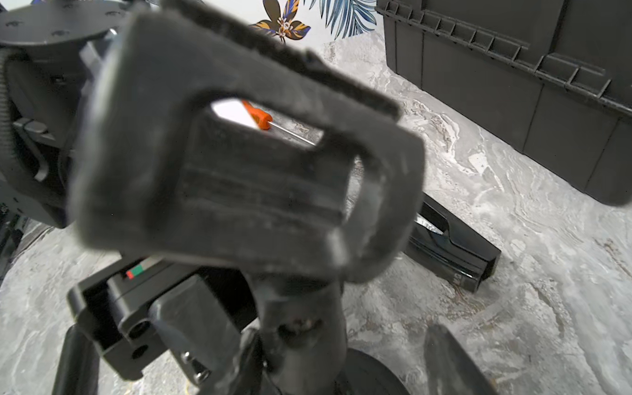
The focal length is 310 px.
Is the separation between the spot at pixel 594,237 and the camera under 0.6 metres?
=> Yep.
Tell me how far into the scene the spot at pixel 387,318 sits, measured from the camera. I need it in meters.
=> 0.25 metres.
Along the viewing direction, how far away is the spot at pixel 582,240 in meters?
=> 0.26 metres.
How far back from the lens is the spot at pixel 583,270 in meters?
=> 0.24 metres.
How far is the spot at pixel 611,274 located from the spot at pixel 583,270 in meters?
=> 0.02 metres.
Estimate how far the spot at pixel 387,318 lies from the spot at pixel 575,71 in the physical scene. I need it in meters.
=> 0.25 metres.
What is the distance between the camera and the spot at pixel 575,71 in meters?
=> 0.24 metres.
